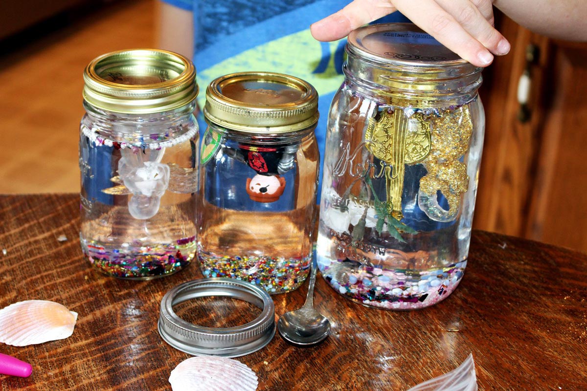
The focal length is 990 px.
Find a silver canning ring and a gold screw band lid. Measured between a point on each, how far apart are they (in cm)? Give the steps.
Silver canning ring: pixel (216, 335), depth ≈ 58.7 cm
Gold screw band lid: pixel (140, 81), depth ≈ 63.7 cm
Gap in the image plane ≈ 16.6 cm
Depth gap = 63.7 - 58.7 = 5.0 cm
Distance = sqrt(gap in the image plane^2 + depth gap^2) = sqrt(16.6^2 + 5.0^2) = 17.3 cm
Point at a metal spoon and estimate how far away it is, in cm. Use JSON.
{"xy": [304, 320], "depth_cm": 61.9}
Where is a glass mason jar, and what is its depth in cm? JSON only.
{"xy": [399, 169], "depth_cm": 60.6}
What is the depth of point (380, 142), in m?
0.60
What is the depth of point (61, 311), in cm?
61.7
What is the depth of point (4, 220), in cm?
71.1
